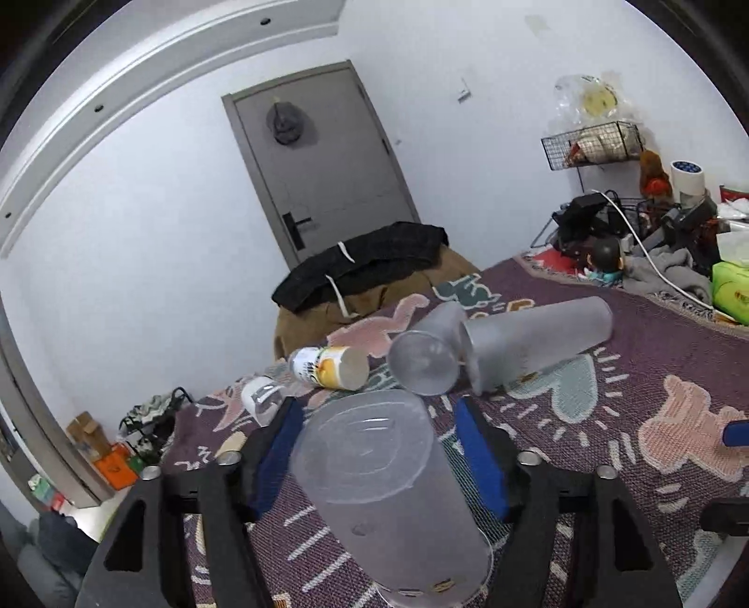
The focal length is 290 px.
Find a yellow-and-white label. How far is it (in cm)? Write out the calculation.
Location: (328, 367)
Opposite edges: (319, 347), (319, 386)
Span in pixels = 386 - 347 = 39 px
Actual span ~ 5.7 cm
Depth = focal length * actual span / span in pixels = 290 * 5.7 / 39 = 42.4 cm
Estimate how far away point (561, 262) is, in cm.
51.7
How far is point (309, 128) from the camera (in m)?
1.456
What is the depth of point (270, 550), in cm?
20.1
